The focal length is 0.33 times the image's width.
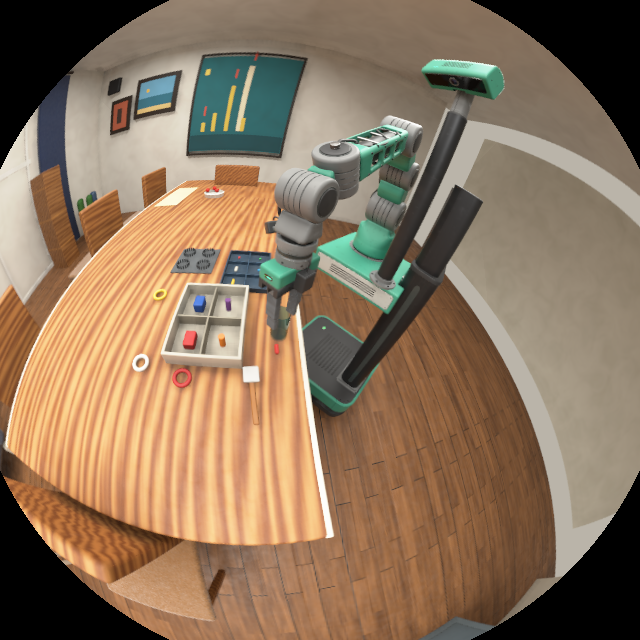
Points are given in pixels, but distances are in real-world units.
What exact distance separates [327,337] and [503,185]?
4.348m

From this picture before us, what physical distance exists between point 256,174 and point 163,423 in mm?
1985

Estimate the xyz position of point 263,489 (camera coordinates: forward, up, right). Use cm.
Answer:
(33.7, -35.6, -11.9)

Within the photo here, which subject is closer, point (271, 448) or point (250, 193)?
point (271, 448)

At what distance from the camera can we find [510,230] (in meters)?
2.416

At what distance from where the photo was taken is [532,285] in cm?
212.9

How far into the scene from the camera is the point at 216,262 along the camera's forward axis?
782mm

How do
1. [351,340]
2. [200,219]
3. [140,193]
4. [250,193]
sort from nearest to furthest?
[200,219] → [351,340] → [250,193] → [140,193]

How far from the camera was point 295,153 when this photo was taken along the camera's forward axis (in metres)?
2.509

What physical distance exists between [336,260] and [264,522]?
0.738 m

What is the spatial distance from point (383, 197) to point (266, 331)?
22.37 inches

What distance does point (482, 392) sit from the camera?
1631 mm

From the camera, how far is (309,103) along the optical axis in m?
1.900

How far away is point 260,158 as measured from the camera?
247.6 cm

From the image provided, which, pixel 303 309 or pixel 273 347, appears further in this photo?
pixel 303 309

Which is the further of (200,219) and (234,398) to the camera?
(200,219)

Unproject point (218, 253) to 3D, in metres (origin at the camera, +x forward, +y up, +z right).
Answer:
(0.813, 0.285, -0.435)

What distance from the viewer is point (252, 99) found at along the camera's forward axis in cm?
168.0

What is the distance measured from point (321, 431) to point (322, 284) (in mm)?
1385

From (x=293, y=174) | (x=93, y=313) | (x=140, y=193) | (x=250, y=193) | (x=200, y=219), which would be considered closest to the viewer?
(x=293, y=174)

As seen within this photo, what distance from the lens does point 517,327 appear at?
7.950ft

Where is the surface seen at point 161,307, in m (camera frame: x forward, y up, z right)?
(0.568, 0.041, -0.524)

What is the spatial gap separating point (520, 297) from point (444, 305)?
1.634 metres
